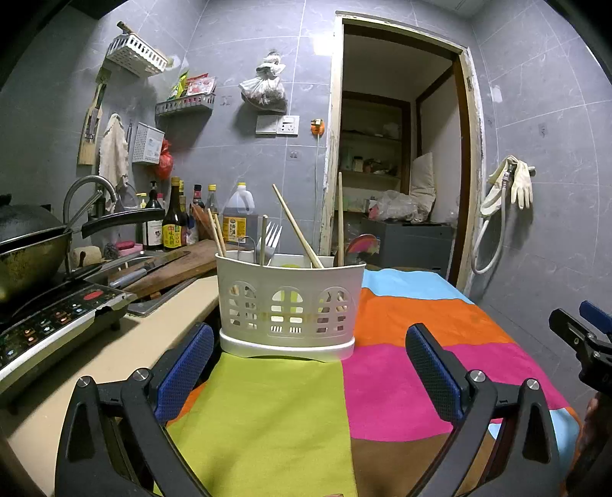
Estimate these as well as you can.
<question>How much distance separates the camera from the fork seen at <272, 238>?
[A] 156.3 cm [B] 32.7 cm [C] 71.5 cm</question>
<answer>[B] 32.7 cm</answer>
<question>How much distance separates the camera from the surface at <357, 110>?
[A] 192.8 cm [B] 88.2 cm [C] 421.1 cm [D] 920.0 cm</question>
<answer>[A] 192.8 cm</answer>
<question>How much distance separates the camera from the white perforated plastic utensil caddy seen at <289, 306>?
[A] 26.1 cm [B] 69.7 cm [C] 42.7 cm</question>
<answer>[A] 26.1 cm</answer>
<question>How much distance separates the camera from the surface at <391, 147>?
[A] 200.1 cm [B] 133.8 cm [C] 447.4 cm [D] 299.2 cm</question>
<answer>[A] 200.1 cm</answer>
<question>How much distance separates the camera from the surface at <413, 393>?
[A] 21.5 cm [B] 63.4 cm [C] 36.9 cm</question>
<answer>[A] 21.5 cm</answer>
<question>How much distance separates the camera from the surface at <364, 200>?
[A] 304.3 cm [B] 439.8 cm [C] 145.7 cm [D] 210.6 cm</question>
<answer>[D] 210.6 cm</answer>
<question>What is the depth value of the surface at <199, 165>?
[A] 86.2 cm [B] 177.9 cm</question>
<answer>[A] 86.2 cm</answer>
